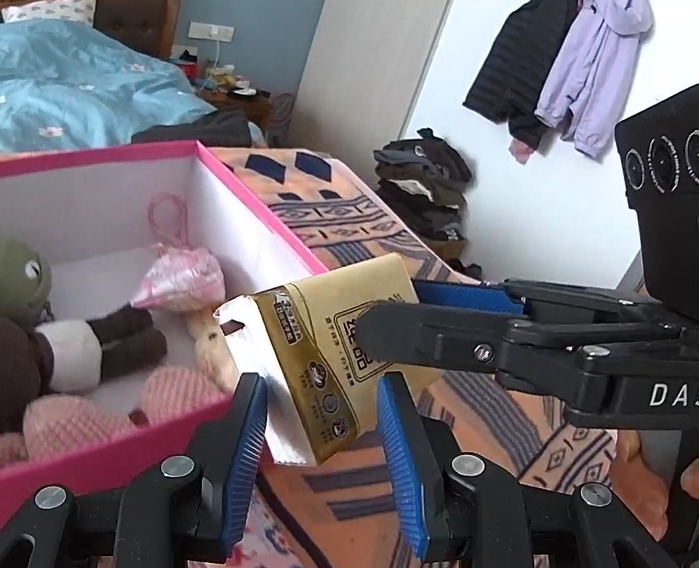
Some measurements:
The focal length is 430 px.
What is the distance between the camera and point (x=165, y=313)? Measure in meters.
0.317
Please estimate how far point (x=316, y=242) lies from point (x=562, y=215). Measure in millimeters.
1251
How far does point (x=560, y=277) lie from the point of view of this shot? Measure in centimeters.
145.7
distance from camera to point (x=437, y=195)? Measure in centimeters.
162.4
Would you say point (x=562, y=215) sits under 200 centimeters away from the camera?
yes
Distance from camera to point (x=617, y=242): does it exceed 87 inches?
no
